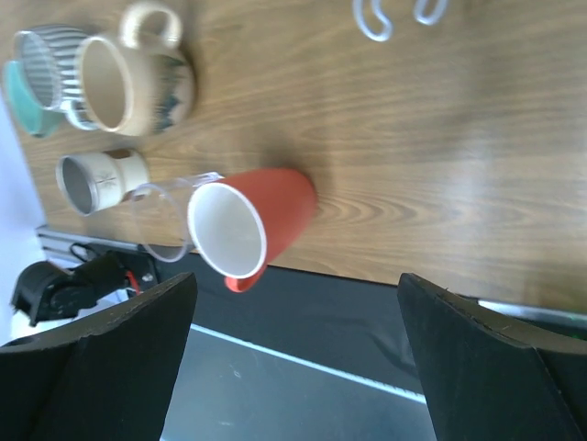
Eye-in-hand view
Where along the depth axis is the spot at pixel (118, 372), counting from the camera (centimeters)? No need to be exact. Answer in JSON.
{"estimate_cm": 9}
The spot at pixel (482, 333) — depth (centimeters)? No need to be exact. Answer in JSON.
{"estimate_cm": 8}
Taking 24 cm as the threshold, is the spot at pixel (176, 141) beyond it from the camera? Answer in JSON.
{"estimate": true}
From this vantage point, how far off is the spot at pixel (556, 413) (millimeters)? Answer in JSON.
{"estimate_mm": 60}
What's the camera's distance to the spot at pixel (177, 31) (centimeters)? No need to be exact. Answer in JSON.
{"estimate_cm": 34}
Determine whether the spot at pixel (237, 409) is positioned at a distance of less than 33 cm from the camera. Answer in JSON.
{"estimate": false}
